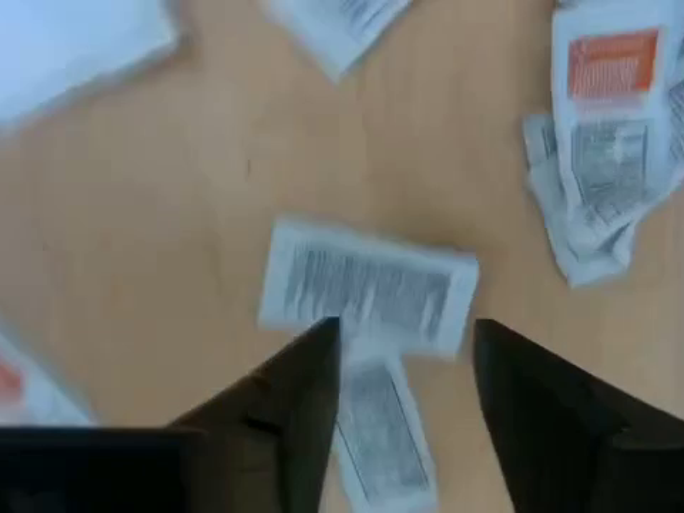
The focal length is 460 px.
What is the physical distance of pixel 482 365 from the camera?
3.78 inches

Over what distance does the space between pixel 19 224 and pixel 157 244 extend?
0.125 ft

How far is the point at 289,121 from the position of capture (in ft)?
0.424

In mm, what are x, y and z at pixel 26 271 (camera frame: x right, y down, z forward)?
(-90, 4, 135)

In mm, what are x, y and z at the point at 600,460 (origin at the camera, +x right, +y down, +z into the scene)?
(33, 26, 56)

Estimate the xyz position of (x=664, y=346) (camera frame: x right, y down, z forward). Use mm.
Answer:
(102, 29, 139)

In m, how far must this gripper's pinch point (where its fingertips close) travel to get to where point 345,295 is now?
0.032

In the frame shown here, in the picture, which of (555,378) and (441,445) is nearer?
(555,378)

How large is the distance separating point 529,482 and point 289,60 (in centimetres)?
11.4

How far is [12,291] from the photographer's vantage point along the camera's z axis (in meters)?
0.136

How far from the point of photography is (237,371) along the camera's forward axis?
0.461 ft

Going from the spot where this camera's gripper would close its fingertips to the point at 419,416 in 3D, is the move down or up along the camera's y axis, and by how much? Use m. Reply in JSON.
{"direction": "down", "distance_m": 0.030}

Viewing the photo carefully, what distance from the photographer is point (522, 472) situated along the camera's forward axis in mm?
78

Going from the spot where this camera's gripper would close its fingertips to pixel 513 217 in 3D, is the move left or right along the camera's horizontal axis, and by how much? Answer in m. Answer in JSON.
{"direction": "right", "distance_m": 0.035}

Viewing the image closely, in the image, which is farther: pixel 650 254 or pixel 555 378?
pixel 650 254

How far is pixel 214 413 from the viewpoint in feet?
0.205

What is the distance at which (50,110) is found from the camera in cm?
12.8

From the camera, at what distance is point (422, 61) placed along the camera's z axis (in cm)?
12.7

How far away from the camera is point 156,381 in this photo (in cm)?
14.1

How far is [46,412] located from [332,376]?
104 mm

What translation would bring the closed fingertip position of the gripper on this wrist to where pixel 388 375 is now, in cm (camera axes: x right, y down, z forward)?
(-0.2, 1.6, 3.1)

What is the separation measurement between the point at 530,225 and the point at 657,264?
41 mm

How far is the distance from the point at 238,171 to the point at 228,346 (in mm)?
52

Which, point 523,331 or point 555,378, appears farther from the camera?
point 523,331

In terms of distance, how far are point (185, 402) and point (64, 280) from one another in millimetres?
50
